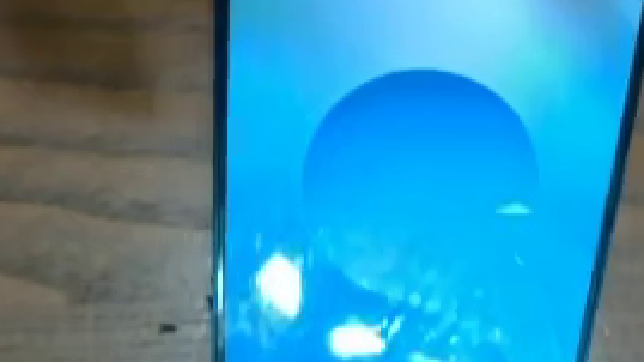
Q: Tell me the distance from the camera to the spot at pixel (417, 262). Use a full sentence.
A: The z-distance from the camera to the spot at pixel (417, 262) is 5.8 in.
Q: Estimate the true distance between the spot at pixel (345, 1) and the spot at pixel (207, 356). Use a full sentence.
A: Going straight from the spot at pixel (345, 1) to the spot at pixel (207, 356) covers 3.2 in.
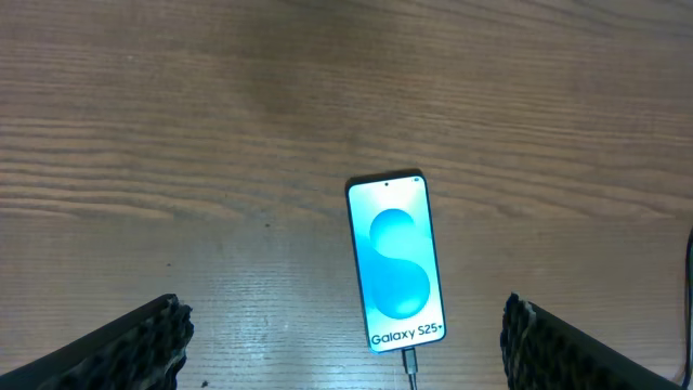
Q: Tell me the distance from the camera to the spot at pixel (670, 95). Use a full sentence.
A: The z-distance from the camera to the spot at pixel (670, 95) is 14.8 in.
Q: Estimate the true distance between the spot at pixel (48, 239) and the spot at pixel (620, 159). Use a full sentence.
A: Going straight from the spot at pixel (48, 239) to the spot at pixel (620, 159) covers 21.4 in.
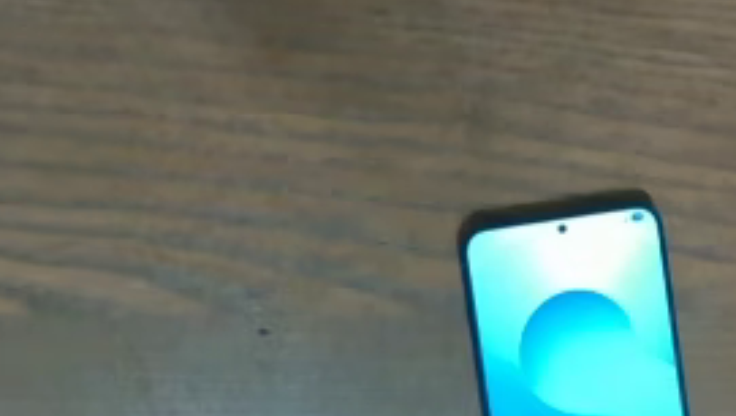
Q: Tell me the distance from the camera to the spot at pixel (658, 346). Use a full sentence.
A: The z-distance from the camera to the spot at pixel (658, 346) is 12.2 in.
Q: Estimate the true distance between the spot at pixel (509, 118) and the spot at pixel (533, 82). Use a full sentence.
A: Going straight from the spot at pixel (509, 118) to the spot at pixel (533, 82) covers 0.6 in.
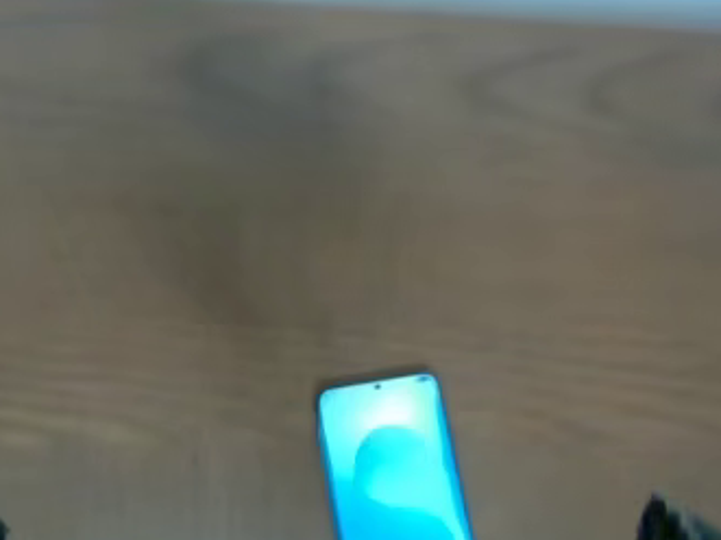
Q: Tell me the distance from the camera to the spot at pixel (689, 340). Use a full sentence.
A: The z-distance from the camera to the spot at pixel (689, 340) is 18.5 in.
Q: Estimate the true distance between the spot at pixel (417, 427) and the spot at pixel (249, 393). Use a full sentence.
A: Going straight from the spot at pixel (417, 427) to the spot at pixel (249, 393) covers 3.9 in.
